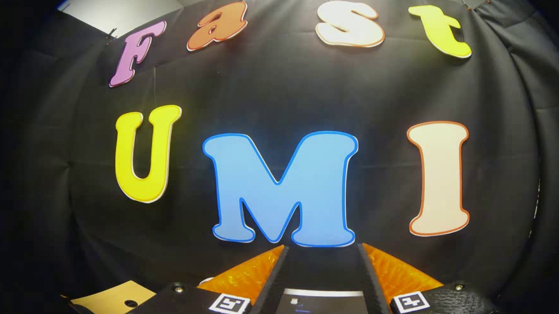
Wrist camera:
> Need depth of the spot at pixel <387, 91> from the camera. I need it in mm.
~393 mm.
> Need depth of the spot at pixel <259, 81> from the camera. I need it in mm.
~460 mm.
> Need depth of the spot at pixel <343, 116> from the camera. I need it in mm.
~411 mm.
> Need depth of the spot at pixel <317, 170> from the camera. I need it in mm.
~407 mm.
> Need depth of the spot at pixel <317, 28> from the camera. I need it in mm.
~454 mm.
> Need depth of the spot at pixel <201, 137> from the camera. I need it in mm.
~470 mm.
